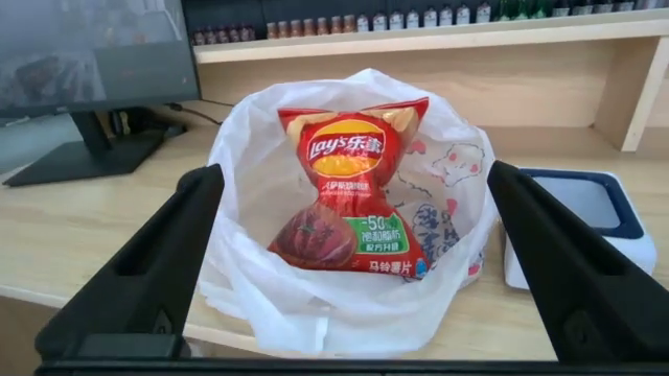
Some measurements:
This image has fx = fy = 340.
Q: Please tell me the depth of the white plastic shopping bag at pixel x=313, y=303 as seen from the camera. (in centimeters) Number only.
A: 25.7
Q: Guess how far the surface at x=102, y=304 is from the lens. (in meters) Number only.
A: 0.067
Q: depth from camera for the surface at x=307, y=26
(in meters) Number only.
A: 1.778
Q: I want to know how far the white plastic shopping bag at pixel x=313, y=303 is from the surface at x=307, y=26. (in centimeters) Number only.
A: 178.8
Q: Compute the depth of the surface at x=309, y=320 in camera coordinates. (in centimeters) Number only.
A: 24.8
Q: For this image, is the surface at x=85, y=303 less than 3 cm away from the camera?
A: no
